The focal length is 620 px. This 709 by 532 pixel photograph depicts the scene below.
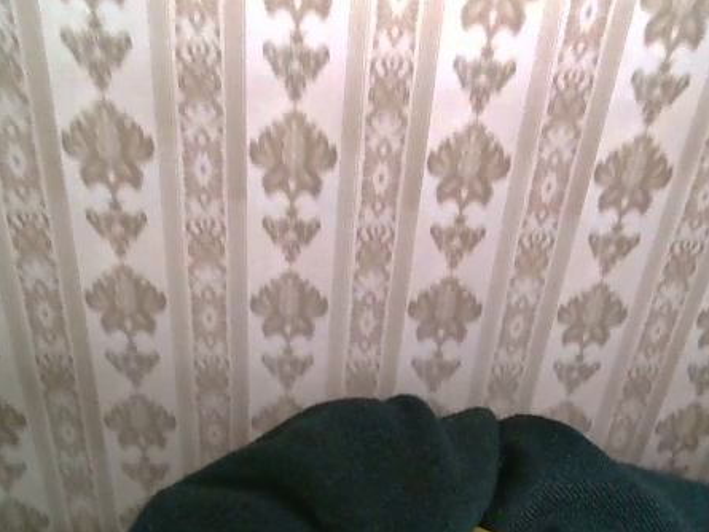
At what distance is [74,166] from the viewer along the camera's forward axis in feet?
1.597

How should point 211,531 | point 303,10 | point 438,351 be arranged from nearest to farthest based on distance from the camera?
point 211,531
point 303,10
point 438,351

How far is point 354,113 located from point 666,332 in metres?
0.367

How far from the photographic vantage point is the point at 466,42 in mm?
467

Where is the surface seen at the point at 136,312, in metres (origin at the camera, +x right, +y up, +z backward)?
(-0.192, -0.042, -0.545)

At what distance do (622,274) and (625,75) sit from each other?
17.6cm

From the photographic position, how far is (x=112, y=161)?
1.600 feet

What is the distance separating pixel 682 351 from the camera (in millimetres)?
602

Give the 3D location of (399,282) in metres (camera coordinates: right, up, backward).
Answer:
(0.039, -0.015, -0.549)

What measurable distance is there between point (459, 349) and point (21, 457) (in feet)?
1.458

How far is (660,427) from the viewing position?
2.108 ft

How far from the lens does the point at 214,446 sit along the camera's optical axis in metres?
0.614

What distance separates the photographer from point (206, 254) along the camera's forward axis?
1.726 ft

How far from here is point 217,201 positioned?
1.665ft

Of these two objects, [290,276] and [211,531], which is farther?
[290,276]

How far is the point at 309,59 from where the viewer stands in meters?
0.466

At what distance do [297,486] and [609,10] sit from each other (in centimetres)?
48.6

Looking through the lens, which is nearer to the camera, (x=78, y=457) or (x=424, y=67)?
(x=424, y=67)

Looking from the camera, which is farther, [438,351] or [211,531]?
[438,351]

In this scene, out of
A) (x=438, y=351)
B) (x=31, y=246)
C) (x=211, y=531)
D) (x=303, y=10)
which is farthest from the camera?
(x=438, y=351)

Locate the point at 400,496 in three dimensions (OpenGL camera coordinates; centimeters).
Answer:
(0.6, -2.8, -7.5)

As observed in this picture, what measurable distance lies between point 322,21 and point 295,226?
0.523ft

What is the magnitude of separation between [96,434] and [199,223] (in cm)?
24.9
